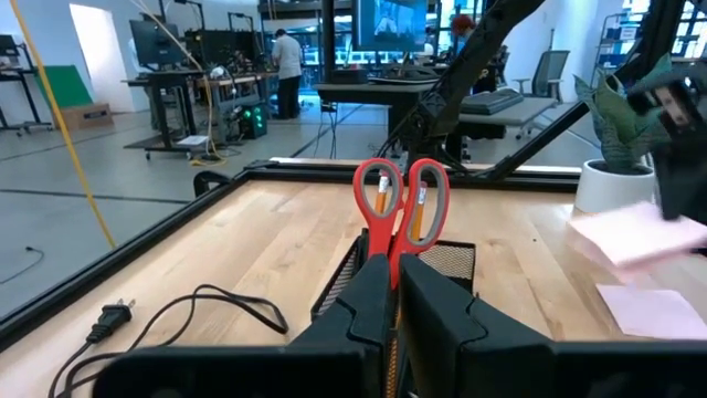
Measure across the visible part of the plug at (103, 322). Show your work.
True size ≈ 5.7 cm
Endpoints: (86, 337), (133, 300)
Size in pixels = √((133 - 86)² + (337 - 300)²) = 60 px
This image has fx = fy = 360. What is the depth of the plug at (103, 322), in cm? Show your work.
Distance from the camera = focal length · true size / size in pixels = 360 · 5.7 / 60 = 34.2 cm
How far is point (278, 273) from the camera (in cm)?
43.8
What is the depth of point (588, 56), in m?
4.42
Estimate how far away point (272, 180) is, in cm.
76.6
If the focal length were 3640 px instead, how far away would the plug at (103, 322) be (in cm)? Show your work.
Distance from the camera = focal length · true size / size in pixels = 3640 · 5.7 / 60 = 345.8 cm
